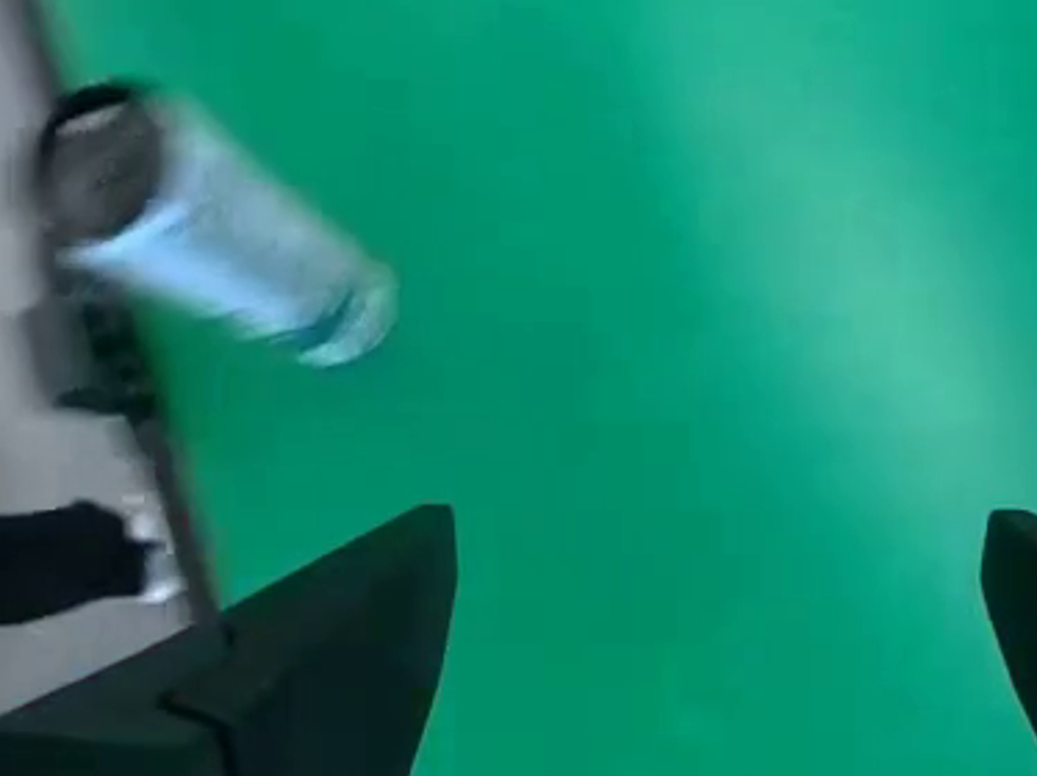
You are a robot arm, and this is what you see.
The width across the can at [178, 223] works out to 5.9 cm.
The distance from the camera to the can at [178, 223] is 28.0 cm.
